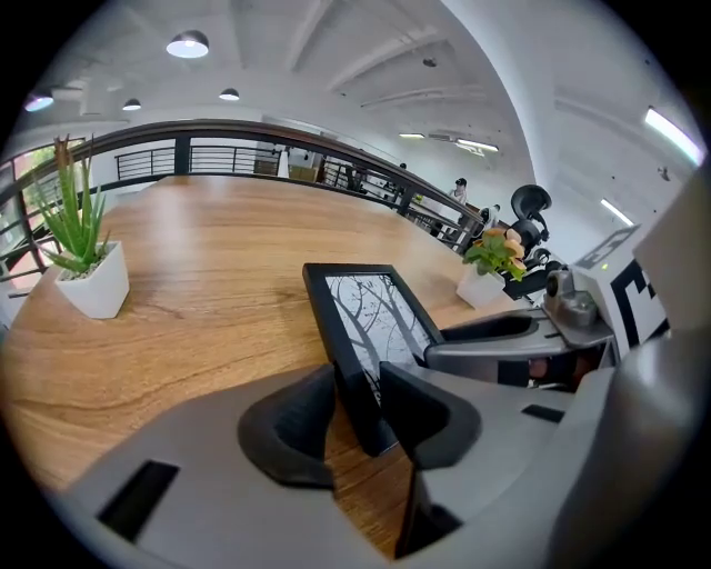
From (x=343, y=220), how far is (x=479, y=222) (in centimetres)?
202.1

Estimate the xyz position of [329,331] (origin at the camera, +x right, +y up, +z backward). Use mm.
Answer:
(-19, -34, -113)

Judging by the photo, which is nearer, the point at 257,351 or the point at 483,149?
the point at 257,351

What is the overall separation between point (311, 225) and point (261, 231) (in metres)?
0.10

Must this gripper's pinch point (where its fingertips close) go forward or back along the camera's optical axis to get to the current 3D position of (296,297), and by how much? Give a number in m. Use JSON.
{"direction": "forward", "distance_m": 0.044}

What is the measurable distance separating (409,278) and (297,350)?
0.672 feet

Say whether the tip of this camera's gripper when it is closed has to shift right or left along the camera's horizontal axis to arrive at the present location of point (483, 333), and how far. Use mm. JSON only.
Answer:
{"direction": "right", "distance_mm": 116}

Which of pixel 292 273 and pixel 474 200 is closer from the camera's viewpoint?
pixel 292 273

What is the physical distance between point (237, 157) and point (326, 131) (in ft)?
9.03

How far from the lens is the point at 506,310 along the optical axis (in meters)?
0.32

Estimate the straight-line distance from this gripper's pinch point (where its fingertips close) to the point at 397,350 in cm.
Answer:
3.2

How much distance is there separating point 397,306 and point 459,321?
0.12 m

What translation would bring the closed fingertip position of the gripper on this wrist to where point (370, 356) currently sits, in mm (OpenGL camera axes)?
(2, 1, -4)

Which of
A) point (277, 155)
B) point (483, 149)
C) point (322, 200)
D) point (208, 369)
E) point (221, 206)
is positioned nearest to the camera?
point (208, 369)

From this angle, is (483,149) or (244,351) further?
(483,149)

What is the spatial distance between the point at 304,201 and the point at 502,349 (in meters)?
0.49

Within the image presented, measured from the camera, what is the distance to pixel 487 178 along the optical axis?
3354 millimetres

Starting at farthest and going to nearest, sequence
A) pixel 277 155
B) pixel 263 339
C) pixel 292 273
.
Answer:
pixel 277 155
pixel 292 273
pixel 263 339

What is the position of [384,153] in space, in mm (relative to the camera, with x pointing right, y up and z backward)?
(978, 4405, -4862)

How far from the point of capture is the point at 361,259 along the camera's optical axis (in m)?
0.26

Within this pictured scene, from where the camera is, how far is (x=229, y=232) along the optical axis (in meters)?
0.20

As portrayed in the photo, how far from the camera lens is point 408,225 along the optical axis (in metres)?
0.63

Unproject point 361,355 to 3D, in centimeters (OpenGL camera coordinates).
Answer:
(0.4, -5.1, -11.3)

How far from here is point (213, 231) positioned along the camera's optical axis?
0.19m

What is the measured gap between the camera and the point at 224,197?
11.71 inches

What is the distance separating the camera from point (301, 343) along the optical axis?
119mm

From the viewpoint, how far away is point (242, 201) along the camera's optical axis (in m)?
0.30
